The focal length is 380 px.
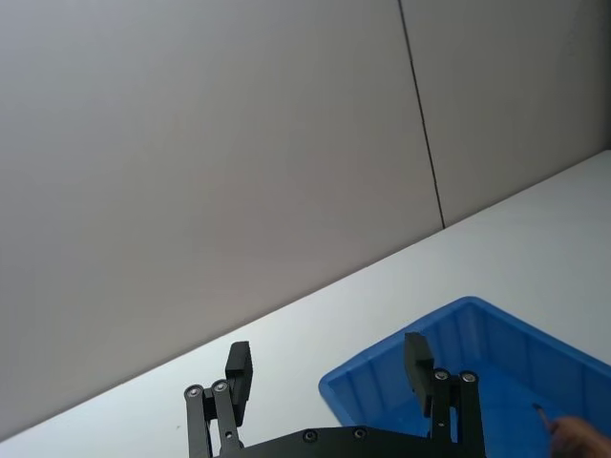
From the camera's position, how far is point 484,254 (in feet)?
1.838

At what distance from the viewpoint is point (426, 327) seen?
1.139 ft

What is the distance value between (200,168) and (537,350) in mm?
428

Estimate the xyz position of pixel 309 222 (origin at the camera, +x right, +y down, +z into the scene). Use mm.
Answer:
(4, 0, 583)

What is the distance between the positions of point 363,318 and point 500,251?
23.4 centimetres

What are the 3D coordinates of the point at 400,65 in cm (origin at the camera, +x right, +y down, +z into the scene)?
(14.5, -24.4, 58.0)

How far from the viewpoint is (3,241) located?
0.442 m

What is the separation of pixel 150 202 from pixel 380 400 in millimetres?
366

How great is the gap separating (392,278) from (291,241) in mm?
165

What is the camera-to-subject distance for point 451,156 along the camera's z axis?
2.131 feet

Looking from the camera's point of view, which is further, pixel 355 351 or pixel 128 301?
pixel 128 301

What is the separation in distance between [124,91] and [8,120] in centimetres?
12.8

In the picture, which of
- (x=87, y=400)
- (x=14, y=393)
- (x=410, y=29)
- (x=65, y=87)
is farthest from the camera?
(x=410, y=29)

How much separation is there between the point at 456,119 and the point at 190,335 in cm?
55.2

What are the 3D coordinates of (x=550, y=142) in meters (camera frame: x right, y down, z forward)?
(0.468, -0.155, 0.716)

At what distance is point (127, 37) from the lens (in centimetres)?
44.9

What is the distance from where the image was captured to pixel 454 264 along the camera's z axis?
1.839 ft

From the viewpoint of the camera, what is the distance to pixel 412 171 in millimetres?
630

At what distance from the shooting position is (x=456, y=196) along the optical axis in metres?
0.673

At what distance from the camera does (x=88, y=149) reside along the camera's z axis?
0.457m

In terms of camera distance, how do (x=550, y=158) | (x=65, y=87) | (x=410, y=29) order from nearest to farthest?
(x=65, y=87) < (x=410, y=29) < (x=550, y=158)

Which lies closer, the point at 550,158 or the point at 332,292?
the point at 332,292

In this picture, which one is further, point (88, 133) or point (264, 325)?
point (264, 325)
